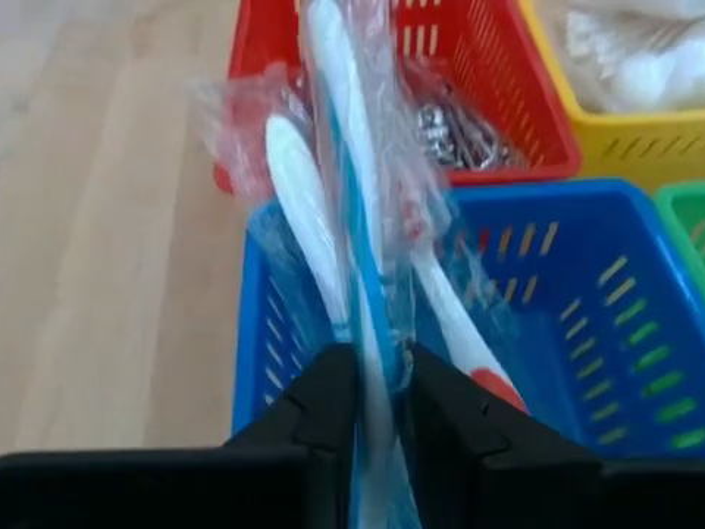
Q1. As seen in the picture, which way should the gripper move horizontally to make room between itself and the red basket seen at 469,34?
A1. Left.

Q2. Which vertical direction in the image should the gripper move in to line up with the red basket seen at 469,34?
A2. Up.

